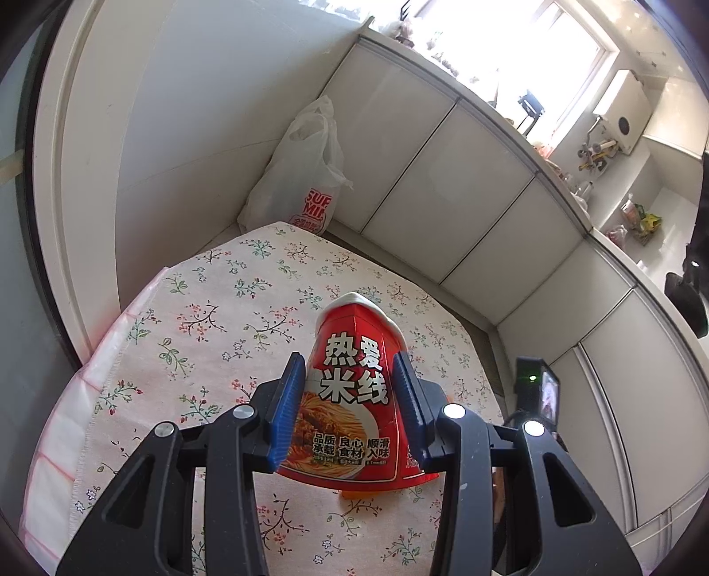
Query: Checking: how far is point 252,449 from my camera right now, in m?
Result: 0.063
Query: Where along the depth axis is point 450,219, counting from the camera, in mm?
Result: 965
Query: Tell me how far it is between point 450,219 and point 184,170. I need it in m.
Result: 0.893
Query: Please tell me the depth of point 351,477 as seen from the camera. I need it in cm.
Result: 8.4
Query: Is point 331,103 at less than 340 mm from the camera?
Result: Nope.
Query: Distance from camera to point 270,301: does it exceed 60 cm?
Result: Nope.
